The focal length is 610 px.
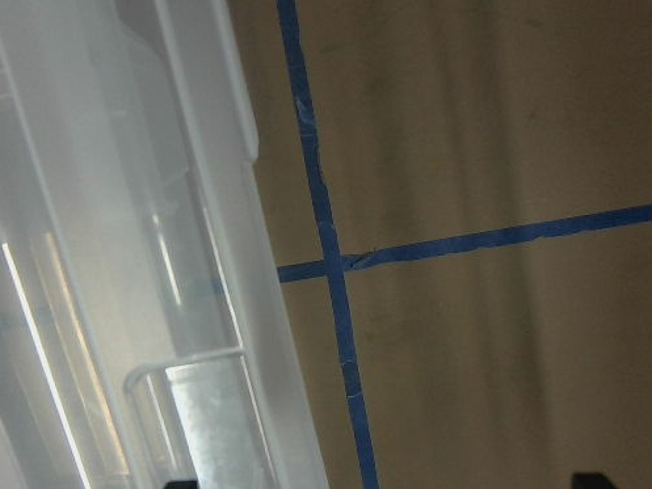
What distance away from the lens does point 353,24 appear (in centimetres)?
33.1

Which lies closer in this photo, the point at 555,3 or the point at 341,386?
the point at 555,3

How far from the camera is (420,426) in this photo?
37.9 cm

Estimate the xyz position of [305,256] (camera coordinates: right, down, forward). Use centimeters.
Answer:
(-1.2, 0.7, 35.7)

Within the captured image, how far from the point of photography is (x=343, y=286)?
0.361m

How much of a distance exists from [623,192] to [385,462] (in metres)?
0.218

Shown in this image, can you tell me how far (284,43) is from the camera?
0.333m

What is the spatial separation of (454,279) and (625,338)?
0.112 m

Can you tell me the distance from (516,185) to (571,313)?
86mm

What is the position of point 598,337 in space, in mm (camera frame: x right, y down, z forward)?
(166, 57, 366)

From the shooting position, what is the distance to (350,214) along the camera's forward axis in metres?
0.352

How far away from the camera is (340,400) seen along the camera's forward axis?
14.79 inches

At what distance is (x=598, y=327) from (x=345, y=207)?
0.557ft

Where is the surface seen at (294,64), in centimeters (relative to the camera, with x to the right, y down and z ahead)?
(-1.7, -9.7, 33.5)

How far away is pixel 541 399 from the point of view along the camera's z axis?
1.229ft

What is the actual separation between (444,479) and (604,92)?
0.253 m

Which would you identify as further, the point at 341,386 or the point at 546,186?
the point at 341,386

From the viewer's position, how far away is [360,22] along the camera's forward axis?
1.086 feet

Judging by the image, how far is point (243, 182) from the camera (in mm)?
190

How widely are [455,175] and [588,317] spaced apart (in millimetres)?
120

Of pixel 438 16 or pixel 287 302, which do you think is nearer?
pixel 438 16
